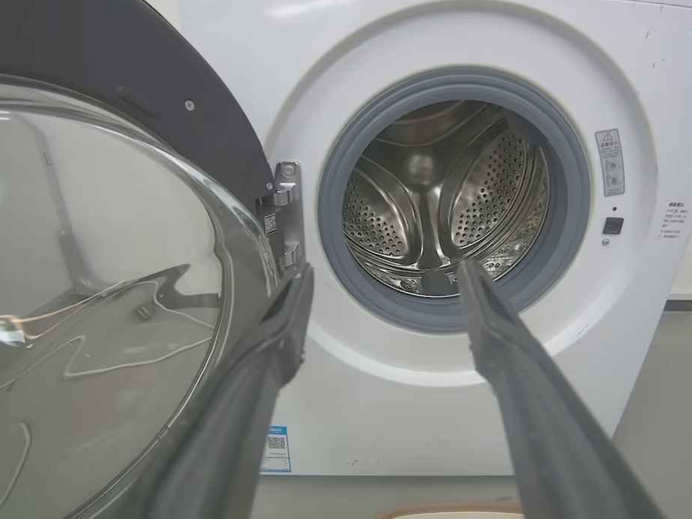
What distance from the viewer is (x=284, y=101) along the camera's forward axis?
405mm

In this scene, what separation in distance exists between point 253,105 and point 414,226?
0.524 m

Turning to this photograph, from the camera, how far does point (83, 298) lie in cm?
24.7

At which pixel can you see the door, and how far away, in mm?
[65,253], 236 mm

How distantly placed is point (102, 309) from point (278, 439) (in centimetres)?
43.4

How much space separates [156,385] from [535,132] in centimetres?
46.6

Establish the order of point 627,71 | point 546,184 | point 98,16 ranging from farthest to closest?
point 546,184 > point 627,71 > point 98,16

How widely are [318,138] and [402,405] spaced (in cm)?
40.2

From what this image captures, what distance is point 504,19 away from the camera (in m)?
0.354

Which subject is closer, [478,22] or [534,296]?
[478,22]

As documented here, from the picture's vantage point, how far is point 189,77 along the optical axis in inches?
11.72

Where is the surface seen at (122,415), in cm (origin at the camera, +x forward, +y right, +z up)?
(28.8, -16.2, -11.4)

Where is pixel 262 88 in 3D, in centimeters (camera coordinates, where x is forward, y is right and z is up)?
(40.1, -8.9, 18.3)

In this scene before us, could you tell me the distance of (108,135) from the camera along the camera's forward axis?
0.782 feet

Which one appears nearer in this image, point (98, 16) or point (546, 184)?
point (98, 16)

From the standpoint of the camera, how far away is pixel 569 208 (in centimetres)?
43.2

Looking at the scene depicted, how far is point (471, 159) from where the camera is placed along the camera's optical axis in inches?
30.39

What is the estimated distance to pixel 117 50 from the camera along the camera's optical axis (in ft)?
0.827
